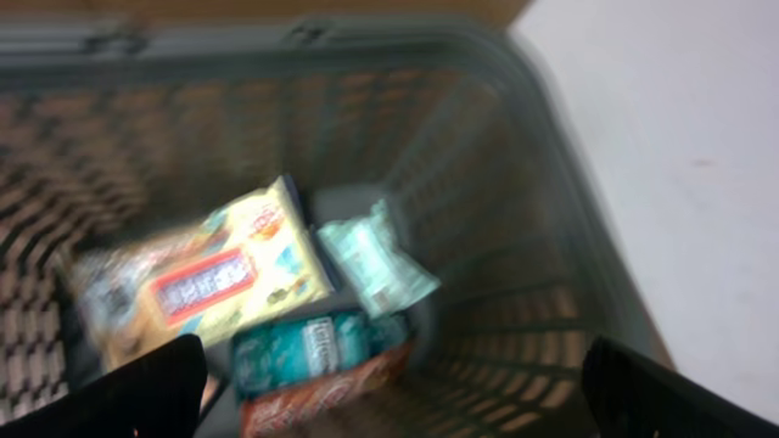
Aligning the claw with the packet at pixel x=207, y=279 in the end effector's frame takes 17.4 centimeters to the left and 14.2 centimeters down.
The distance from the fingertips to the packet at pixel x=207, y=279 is 32.8 centimeters.
